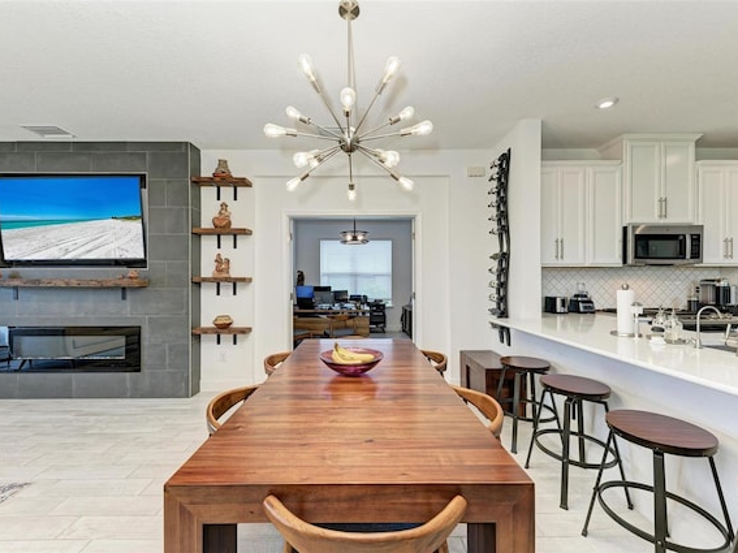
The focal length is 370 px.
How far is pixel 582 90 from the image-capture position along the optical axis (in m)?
2.83

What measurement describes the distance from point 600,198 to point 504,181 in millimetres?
965

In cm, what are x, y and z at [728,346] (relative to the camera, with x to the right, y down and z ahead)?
(201, 39, 212)

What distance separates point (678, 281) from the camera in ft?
13.4

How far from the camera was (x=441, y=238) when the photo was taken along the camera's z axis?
4.31 metres

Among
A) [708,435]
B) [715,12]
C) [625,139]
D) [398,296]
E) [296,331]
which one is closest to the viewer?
[708,435]

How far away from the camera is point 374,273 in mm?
9366

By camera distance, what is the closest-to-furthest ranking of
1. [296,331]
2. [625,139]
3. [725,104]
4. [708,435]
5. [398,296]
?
[708,435] → [725,104] → [625,139] → [296,331] → [398,296]

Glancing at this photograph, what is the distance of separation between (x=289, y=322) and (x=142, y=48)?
282 centimetres

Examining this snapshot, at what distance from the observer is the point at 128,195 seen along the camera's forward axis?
3778 mm

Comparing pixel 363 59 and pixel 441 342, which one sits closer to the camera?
pixel 363 59

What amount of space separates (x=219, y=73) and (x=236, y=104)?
1.56 ft

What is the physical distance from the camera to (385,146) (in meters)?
3.93

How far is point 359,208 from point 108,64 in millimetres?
2519

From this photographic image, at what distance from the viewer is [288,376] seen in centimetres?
178

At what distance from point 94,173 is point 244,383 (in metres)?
2.72

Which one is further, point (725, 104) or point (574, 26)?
point (725, 104)

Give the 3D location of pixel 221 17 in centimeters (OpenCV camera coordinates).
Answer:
(-79, -139, 196)

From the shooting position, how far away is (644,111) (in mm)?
3171

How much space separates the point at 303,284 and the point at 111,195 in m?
5.39

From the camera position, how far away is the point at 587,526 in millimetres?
1848

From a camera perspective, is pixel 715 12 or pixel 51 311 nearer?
pixel 715 12

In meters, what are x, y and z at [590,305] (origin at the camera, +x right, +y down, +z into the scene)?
(2.26, 0.30, 3.84)
